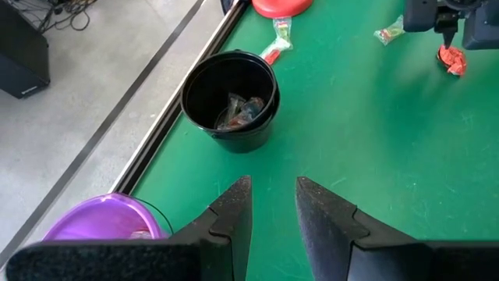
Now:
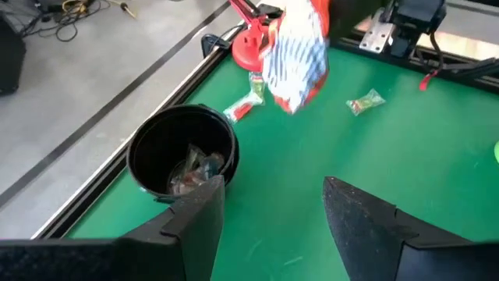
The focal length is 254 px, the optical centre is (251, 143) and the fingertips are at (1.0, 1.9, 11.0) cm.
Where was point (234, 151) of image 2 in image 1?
[275, 90]
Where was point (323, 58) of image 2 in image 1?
out of view
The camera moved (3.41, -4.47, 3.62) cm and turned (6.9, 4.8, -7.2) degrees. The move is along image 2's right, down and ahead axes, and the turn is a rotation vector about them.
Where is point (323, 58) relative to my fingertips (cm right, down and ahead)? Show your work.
Match in image 1: out of view, so can't triangulate
Depth ~ 9.2 cm
Right of the camera = (x - centre x) * depth / focal length = (323 - 251) * 9.2 / 254 = 2.6 cm
Down from the camera = (y - centre y) * depth / focal length = (58 - 143) * 9.2 / 254 = -3.1 cm
From the fingertips = (right, down, depth) - fingertips = (2.6, -3.1, 9.2) - (1.0, 1.9, 11.0) = (1.6, -5.0, -1.8) cm
Would closing now pinch that exact spot? no
